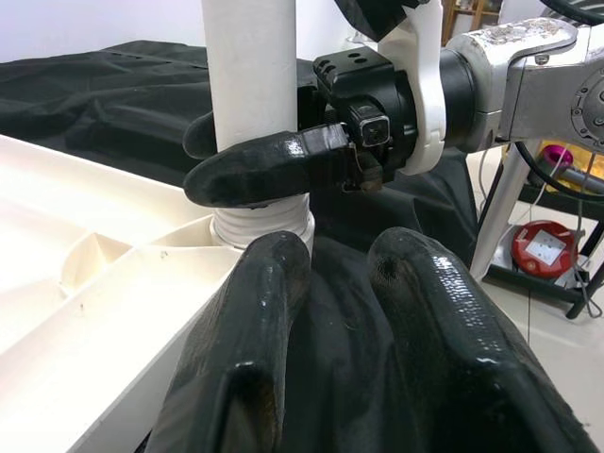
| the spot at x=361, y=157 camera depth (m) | 0.151 |
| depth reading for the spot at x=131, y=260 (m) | 0.171 |
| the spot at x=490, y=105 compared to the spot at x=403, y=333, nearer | spot at x=403, y=333 |
